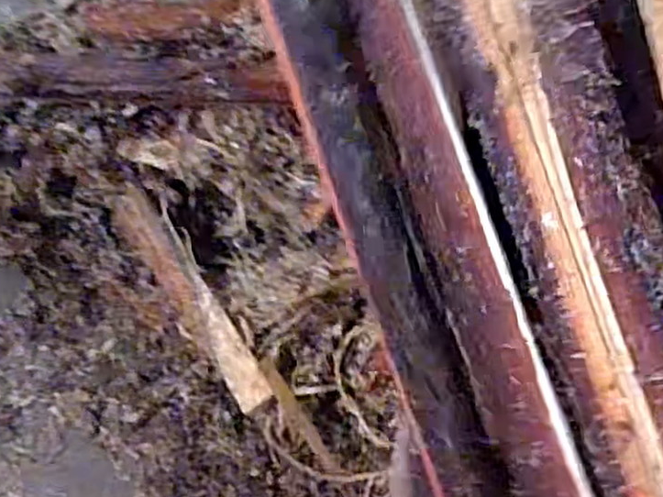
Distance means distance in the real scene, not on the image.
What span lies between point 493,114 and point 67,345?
8.45 inches

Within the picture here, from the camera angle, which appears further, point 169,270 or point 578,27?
point 169,270

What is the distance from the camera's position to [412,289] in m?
0.235

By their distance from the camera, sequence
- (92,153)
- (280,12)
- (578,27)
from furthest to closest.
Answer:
(92,153)
(280,12)
(578,27)

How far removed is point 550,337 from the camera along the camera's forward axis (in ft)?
0.723

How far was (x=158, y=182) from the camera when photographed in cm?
31.1

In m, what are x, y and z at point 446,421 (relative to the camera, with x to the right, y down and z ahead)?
(0.036, 0.055, 0.231)

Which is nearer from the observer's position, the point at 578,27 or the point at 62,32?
the point at 578,27

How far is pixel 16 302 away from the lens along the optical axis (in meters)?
0.330

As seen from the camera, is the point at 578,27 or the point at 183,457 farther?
the point at 183,457

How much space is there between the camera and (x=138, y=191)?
1.023 ft

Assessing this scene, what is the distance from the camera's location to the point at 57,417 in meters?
0.327

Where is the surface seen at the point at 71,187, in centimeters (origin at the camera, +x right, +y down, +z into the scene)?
(-11.2, -2.6, 31.8)

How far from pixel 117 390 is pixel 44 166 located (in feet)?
0.336

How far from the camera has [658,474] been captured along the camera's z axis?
8.33 inches

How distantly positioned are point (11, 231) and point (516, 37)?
0.225 meters

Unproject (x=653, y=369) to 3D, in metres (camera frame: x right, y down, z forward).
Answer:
(0.094, 0.035, 0.211)

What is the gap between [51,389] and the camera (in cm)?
32.8

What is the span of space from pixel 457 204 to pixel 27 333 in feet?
0.695

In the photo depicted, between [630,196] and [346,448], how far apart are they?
168 mm

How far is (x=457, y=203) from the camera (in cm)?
22.2

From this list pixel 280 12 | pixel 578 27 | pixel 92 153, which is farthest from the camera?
pixel 92 153

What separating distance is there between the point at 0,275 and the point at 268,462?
0.145m
